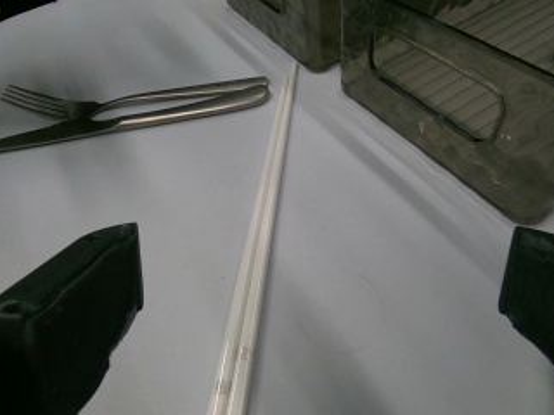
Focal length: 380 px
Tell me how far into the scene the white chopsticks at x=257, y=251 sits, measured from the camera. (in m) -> approximately 0.196 m
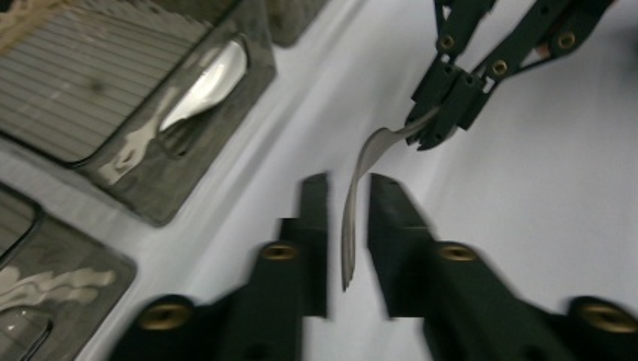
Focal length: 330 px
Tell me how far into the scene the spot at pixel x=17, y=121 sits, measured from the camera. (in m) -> approximately 0.248 m
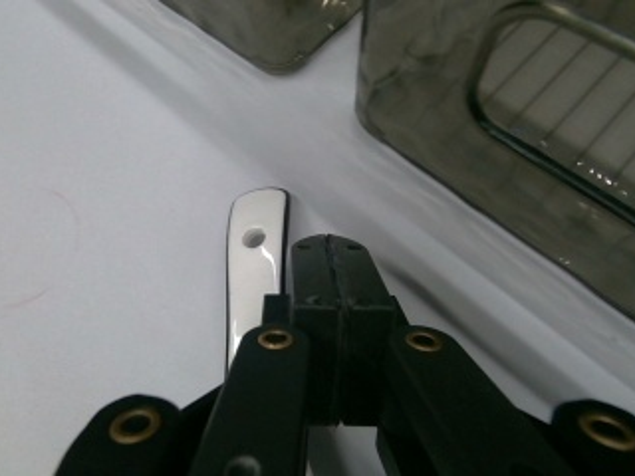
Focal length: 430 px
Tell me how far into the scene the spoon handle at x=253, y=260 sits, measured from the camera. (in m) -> approximately 0.098 m
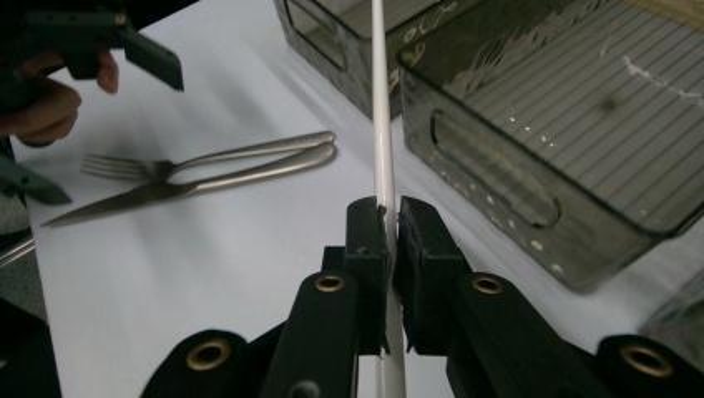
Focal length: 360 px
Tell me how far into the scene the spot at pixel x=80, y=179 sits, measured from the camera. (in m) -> approximately 0.302 m
